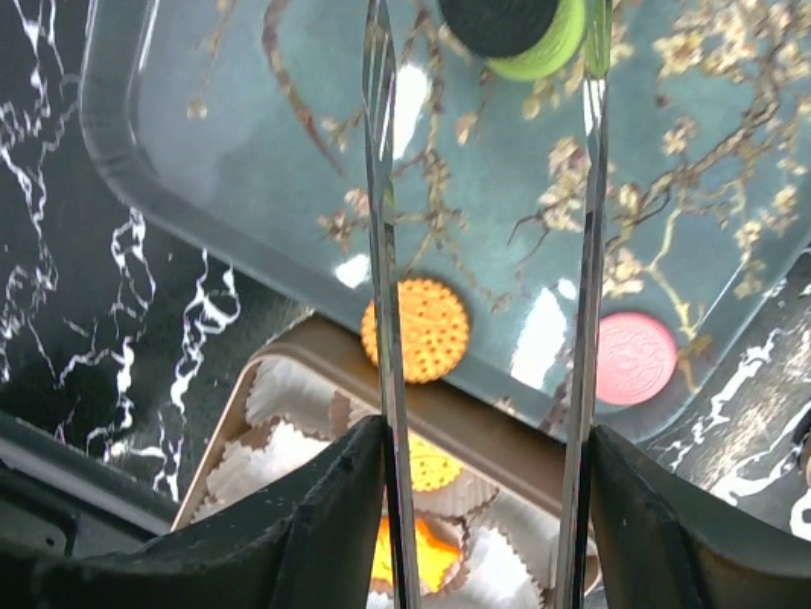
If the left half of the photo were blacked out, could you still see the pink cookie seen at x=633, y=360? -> yes
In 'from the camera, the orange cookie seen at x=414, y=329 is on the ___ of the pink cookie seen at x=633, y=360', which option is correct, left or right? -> left
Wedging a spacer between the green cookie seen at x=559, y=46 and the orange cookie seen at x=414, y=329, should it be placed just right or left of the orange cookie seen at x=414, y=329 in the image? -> right
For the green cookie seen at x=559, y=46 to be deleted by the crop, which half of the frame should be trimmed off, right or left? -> right
